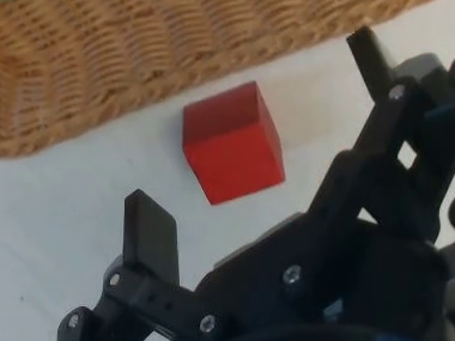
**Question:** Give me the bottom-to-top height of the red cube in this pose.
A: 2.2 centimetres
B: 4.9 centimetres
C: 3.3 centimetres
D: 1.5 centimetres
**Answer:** B

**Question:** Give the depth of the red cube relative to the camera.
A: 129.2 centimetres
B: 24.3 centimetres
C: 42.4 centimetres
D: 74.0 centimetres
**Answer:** C

